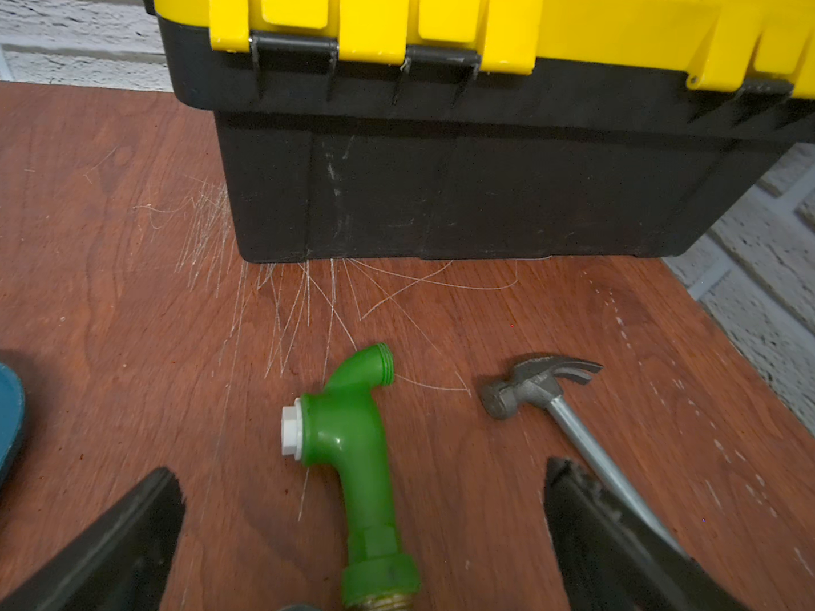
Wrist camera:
### If you cropped inward from the left edge of this photo, which would be cut off first, the hammer @ x=532, y=385 or the green hose fitting @ x=334, y=433?
the green hose fitting

### Which side edge of the image does the hammer @ x=532, y=385 manage to be nearer to than the green hose fitting @ x=334, y=433, left or right?
right

